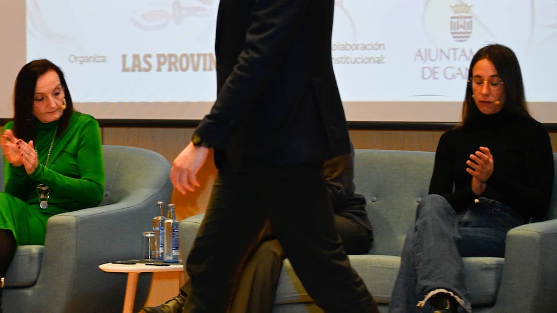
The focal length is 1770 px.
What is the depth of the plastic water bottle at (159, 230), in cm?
702.3
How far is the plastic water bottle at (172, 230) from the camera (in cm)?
692.2
